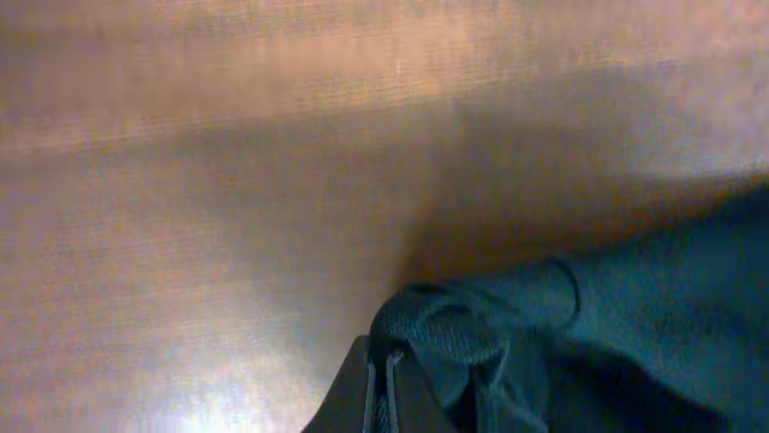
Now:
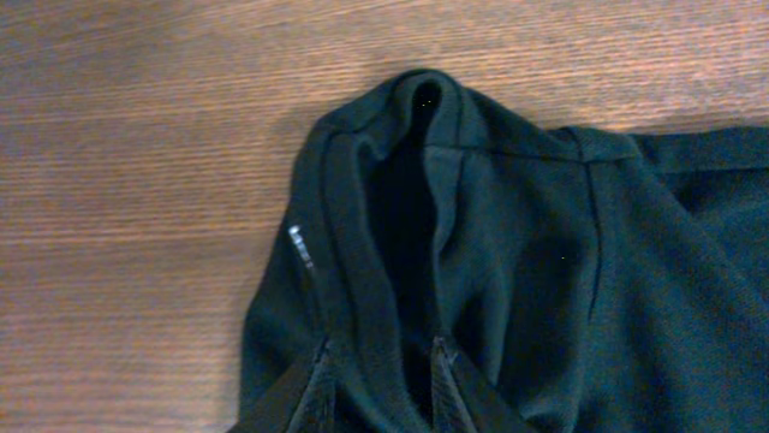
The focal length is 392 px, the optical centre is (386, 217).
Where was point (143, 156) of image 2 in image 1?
[43, 61]
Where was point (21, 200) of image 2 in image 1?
out of view
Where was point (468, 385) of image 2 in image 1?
on the gripper
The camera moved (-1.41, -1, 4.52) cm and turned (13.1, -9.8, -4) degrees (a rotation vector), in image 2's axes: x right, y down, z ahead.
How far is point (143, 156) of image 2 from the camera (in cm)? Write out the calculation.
Same point in image 1: (43, 61)
Lens distortion: small
Without the rotation = (43, 61) rotated by (-13.1, 9.8, 4) degrees = (169, 152)
Parallax in x = 169 - 143 = 26 px
Pixels from centre = 169 - 386 = -217 px
Depth = (focal length × move right - pixels from centre × move ahead) / parallax = (392 × (-1.41) - (-217) × 4.52) / 26 = (-552.72 - (-980.84)) / 26 = 428.12 / 26 = 16.5 cm
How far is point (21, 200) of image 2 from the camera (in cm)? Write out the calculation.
Same point in image 1: out of view, so can't triangulate
Depth by eye ≈ 17.7 cm
